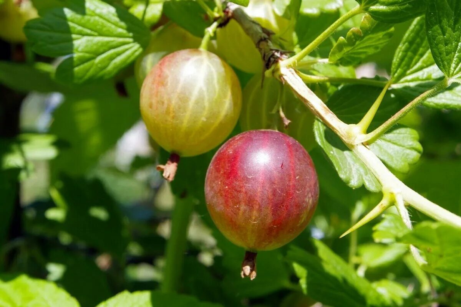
Q: Not the length, the width: how wide is the ripening gooseberry at (261, 192) (cm)?
A: 1.8cm.
Q: Could you work out the distance between the thorn at (371, 214) and the ripening gooseberry at (261, 192) (cm)?
A: 1.7cm.
Q: Depth of the ripening gooseberry at (261, 192) from the viewer (cm)?
A: 12.4cm.
Q: What is the distance between the camera and the thorn at (371, 214) (cm)?
A: 11.8cm.
